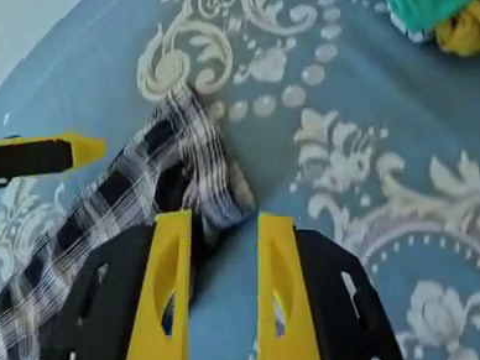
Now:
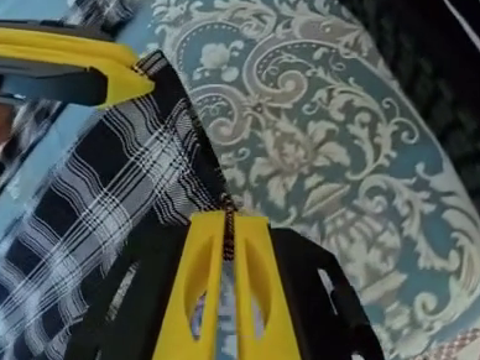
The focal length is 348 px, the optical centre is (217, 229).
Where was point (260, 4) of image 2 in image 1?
out of view
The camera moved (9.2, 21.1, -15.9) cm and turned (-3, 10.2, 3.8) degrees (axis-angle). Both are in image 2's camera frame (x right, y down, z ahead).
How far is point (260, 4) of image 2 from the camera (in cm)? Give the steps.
In image 1: out of view, so can't triangulate
Estimated depth ≈ 33.3 cm
